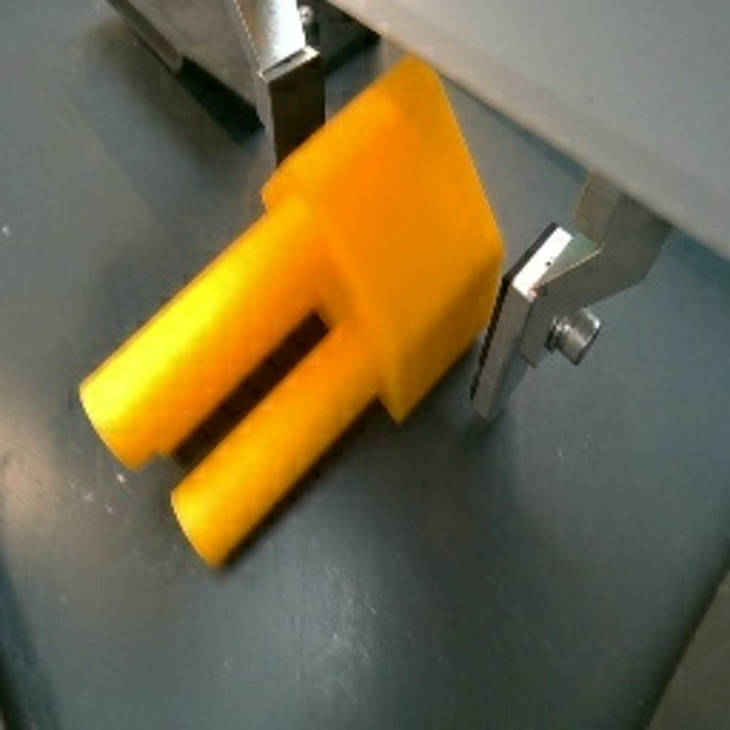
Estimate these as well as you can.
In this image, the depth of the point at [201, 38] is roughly 9 inches.
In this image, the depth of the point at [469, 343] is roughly 6 inches.
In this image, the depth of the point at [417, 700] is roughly 4 inches.
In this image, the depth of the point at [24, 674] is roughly 5 inches.
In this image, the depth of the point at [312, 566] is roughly 5 inches.
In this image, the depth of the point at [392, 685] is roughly 4 inches.
